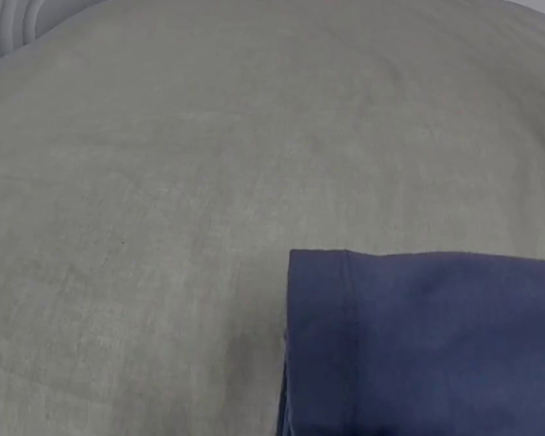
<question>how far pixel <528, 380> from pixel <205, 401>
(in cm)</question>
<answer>I get 12 centimetres.</answer>
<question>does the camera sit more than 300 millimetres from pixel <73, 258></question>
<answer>no</answer>
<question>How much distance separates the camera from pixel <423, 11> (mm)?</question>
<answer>Depth: 493 millimetres.</answer>
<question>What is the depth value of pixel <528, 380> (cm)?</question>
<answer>It's about 10 centimetres away.</answer>
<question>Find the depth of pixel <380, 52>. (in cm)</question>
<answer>Around 33 centimetres.</answer>
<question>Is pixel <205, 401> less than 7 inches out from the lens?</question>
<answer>yes</answer>
